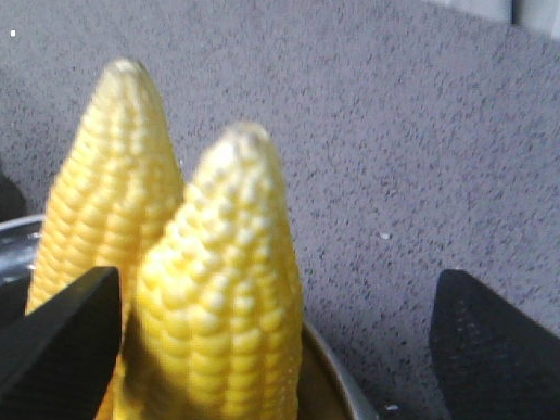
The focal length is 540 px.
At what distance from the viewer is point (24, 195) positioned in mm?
413

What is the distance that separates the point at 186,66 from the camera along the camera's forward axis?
18.14 inches

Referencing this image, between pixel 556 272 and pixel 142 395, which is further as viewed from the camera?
pixel 556 272

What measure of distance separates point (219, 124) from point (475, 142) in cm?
18.6

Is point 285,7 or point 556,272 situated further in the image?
point 285,7

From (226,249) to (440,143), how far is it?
0.28 m

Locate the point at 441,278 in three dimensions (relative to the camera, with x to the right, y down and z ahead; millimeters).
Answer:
(34, 15, 116)

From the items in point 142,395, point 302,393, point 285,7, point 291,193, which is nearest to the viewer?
point 142,395

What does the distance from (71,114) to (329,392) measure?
0.39 meters

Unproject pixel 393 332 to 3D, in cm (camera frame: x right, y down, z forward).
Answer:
(6.0, 6.5, 28.9)

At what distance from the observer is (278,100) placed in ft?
1.34

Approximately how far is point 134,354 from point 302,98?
31.6cm

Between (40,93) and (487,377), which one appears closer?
(487,377)

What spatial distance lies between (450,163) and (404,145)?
33 mm

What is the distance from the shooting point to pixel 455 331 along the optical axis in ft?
0.35

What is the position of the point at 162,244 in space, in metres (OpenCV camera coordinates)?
(-0.024, 0.007, 0.111)

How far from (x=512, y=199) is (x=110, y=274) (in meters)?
0.27

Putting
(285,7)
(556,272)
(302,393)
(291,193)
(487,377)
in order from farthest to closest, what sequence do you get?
1. (285,7)
2. (291,193)
3. (556,272)
4. (302,393)
5. (487,377)

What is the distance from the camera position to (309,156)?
0.37 meters

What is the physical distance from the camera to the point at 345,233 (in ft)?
1.08

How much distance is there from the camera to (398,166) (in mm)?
347

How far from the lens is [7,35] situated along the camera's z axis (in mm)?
565

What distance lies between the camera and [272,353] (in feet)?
0.35
